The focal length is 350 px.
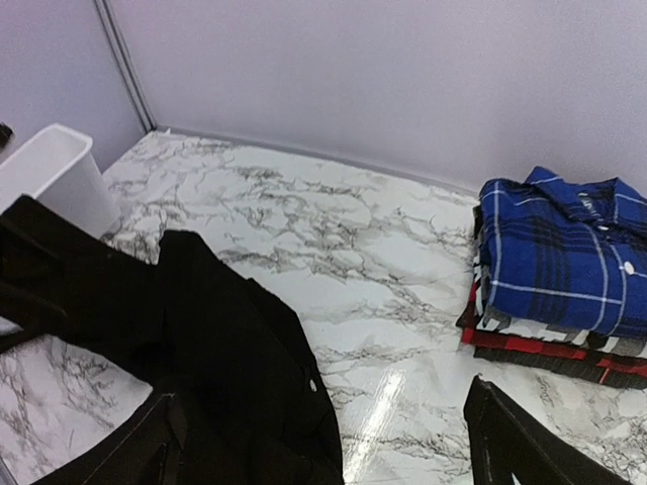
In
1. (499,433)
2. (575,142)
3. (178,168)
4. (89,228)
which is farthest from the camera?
(178,168)

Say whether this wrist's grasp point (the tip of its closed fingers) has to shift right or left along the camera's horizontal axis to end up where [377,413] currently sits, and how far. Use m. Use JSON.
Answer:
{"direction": "right", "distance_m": 0.062}

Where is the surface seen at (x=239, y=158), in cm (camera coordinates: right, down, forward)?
(-14.5, -15.6, 64.3)

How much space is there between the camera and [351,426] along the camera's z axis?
0.32m

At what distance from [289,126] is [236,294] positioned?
38.2 cm

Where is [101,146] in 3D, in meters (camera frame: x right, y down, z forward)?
(-0.529, -0.232, 0.730)

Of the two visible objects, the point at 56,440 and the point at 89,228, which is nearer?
the point at 56,440

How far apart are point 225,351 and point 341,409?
0.13 metres

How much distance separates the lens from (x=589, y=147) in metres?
0.37

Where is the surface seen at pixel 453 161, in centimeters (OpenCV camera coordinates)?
(21.8, -12.4, 51.3)

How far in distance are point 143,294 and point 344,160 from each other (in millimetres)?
407

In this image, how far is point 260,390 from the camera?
287 mm

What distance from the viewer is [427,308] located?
1.295 feet

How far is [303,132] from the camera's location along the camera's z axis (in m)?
0.62

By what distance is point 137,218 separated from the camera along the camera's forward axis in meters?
0.56

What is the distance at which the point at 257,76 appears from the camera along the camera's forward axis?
1.865ft

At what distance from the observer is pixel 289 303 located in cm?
42.2

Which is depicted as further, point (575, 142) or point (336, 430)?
point (575, 142)

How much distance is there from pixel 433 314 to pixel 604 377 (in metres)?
0.23

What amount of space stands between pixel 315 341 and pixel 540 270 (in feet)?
0.81

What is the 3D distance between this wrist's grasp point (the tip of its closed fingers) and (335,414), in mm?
247

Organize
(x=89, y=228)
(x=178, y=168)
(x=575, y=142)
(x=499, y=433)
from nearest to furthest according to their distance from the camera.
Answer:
1. (x=499, y=433)
2. (x=575, y=142)
3. (x=89, y=228)
4. (x=178, y=168)

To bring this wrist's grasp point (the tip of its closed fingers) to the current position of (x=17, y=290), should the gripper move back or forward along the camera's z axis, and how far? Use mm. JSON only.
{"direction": "forward", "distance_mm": 60}

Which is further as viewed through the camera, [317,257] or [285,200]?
[285,200]

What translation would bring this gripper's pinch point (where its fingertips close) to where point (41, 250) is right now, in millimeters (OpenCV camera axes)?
(-224, -43, 130)

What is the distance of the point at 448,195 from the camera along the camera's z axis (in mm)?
515

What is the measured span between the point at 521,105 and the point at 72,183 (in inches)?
25.33
